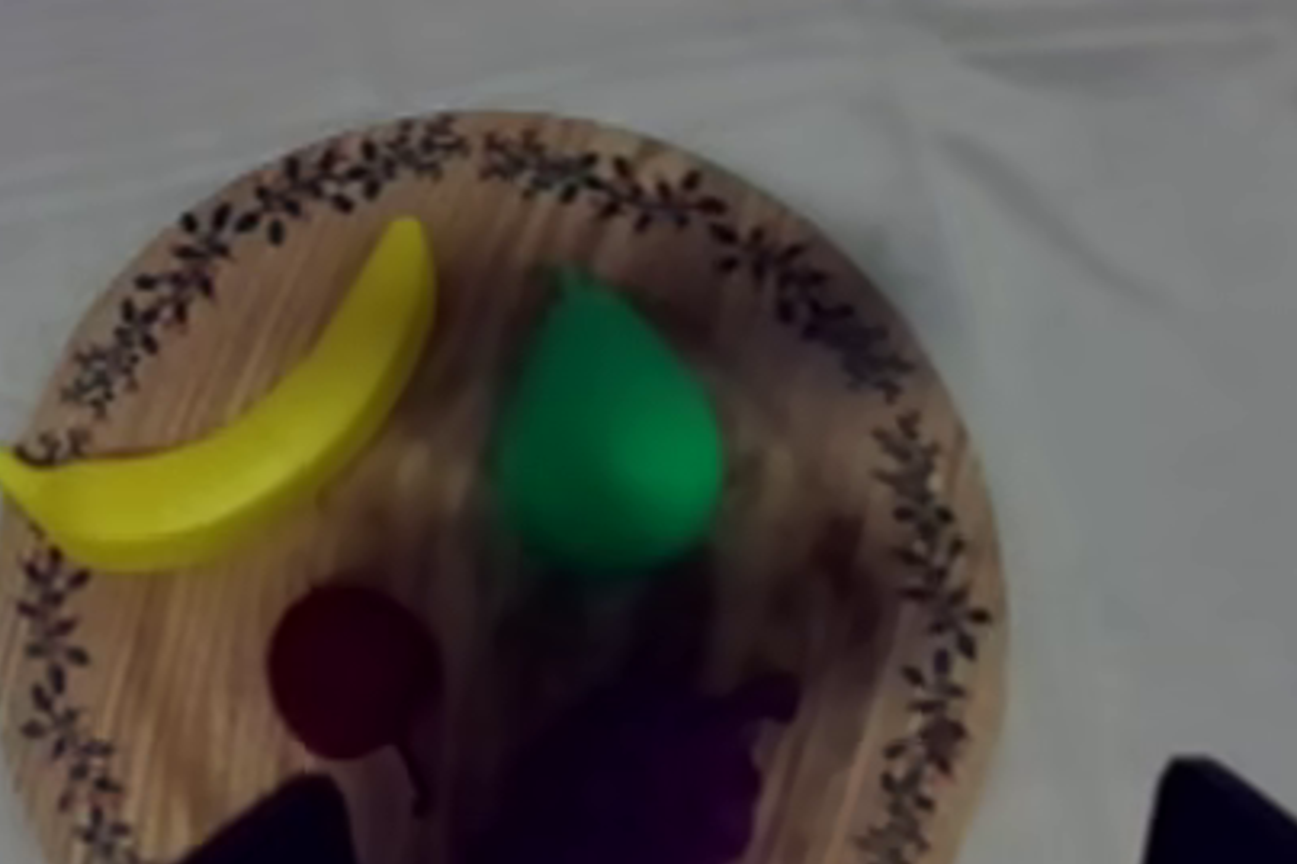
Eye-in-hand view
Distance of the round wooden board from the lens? The round wooden board appears at a camera distance of 37.8cm.
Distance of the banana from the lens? The banana appears at a camera distance of 30.6cm.
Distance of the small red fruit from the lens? The small red fruit appears at a camera distance of 30.6cm.
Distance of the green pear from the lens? The green pear appears at a camera distance of 31.5cm.
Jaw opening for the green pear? The real-world width of the green pear is close to 6.1cm.
